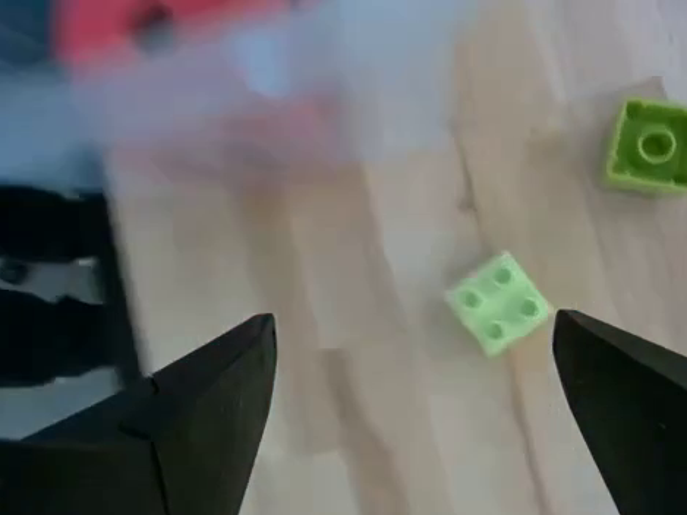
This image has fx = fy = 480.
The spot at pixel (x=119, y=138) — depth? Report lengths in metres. about 0.269 metres
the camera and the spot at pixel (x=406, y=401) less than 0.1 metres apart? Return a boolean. false
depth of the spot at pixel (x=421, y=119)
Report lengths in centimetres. about 22.0 centimetres
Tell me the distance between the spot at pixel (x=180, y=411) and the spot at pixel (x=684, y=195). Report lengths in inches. about 8.2 inches
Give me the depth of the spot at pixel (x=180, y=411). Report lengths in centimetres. about 6.6 centimetres
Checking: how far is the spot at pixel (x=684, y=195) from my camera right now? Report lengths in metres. about 0.186 metres
